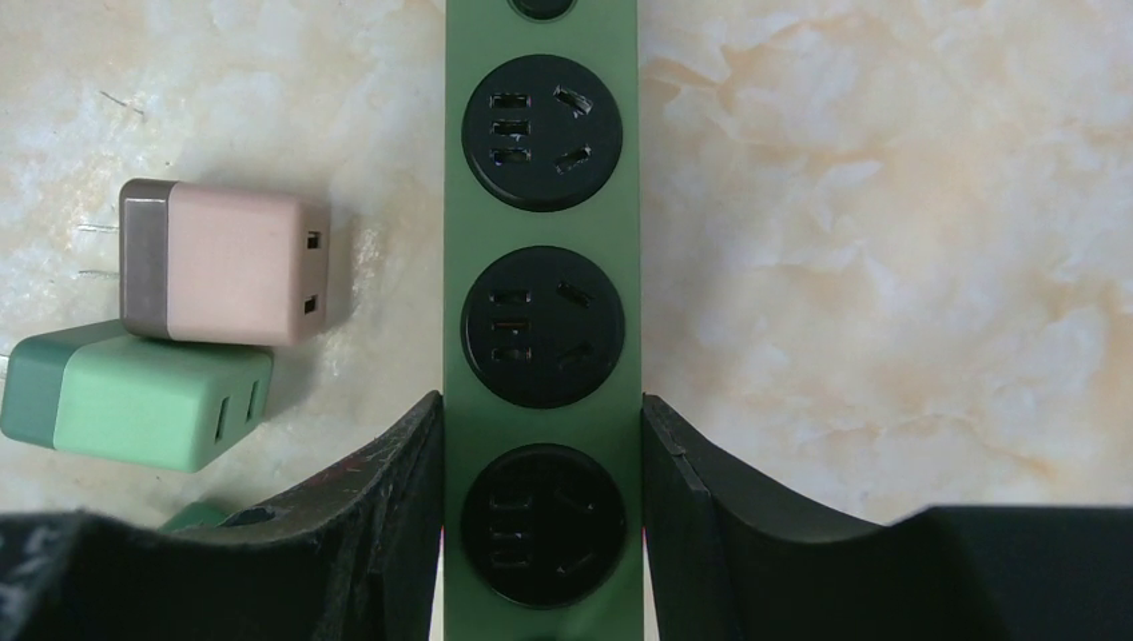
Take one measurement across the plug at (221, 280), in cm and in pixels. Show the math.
True size ≈ 4.0 cm
Opposite edges: (218, 343), (226, 188)
Size in pixels = √((226 - 218)² + (343 - 188)²) = 155 px
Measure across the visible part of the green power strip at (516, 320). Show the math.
True size ≈ 4.5 cm
Opposite edges: (445, 321), (638, 319)
Size in pixels = √((638 - 445)² + (321 - 319)²) = 193 px
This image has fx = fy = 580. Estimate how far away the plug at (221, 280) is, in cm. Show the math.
Depth = focal length × true size / size in pixels = 580 × 4.0 / 155 = 15.0 cm
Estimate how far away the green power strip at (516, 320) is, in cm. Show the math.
Depth = focal length × true size / size in pixels = 580 × 4.5 / 193 = 13.5 cm
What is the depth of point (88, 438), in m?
0.136
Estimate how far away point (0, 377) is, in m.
0.171
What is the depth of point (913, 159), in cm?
18.1
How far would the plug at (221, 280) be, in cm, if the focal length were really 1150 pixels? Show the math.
Depth = focal length × true size / size in pixels = 1150 × 4.0 / 155 = 29.7 cm
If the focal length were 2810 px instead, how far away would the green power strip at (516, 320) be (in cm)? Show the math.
Depth = focal length × true size / size in pixels = 2810 × 4.5 / 193 = 65.5 cm
